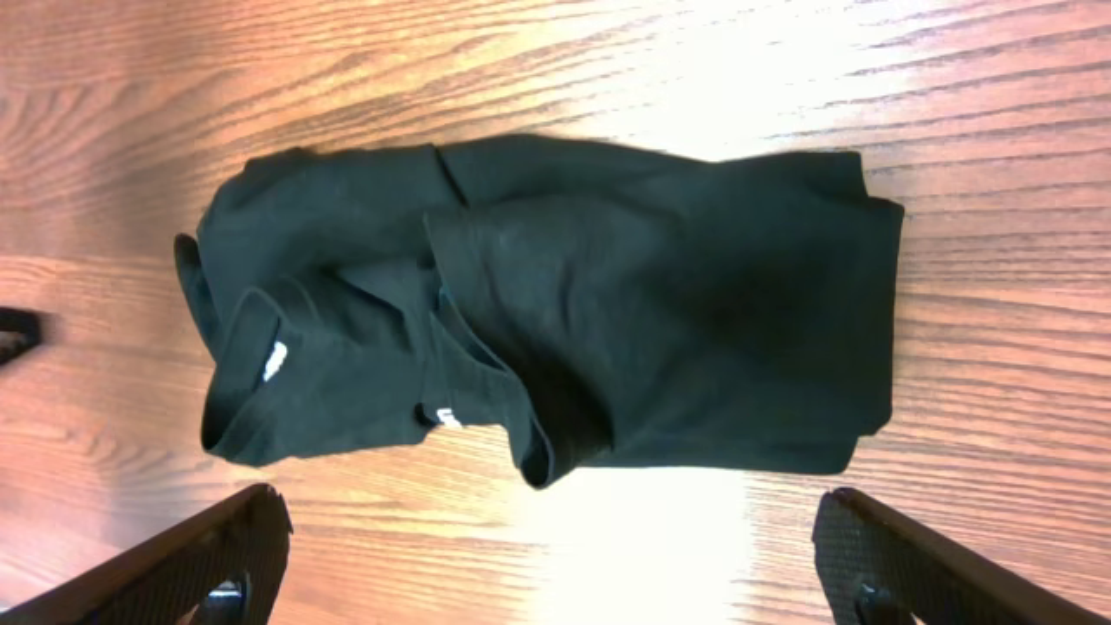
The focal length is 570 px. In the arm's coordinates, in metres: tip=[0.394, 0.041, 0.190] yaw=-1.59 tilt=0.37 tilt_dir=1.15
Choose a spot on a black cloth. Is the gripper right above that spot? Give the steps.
Black cloth: at (618, 301)
Spot straight below the gripper: (682, 284)
Error right in the image ≈ -0.027 m
Error up in the image ≈ -0.008 m
Image right, in the arm's axes = (cos(yaw), sin(yaw)) = (cos(-1.59), sin(-1.59)) = (-0.019, -1.000)
Image up, in the arm's axes = (-sin(yaw), cos(yaw)) = (1.000, -0.019)
Move = error right × image right + error up × image up = -0.027 × (-0.019, -1.000) + (-0.008) × (1.000, -0.019) = (-0.007, 0.027) m
Target = tip + move = (0.394, 0.041) + (-0.007, 0.027) = (0.387, 0.068) m
Distance to move = √((-0.007)² + 0.027²) = 0.028 m
Lined up (within 0.02 m)? 0.028 ≥ 0.02, so no
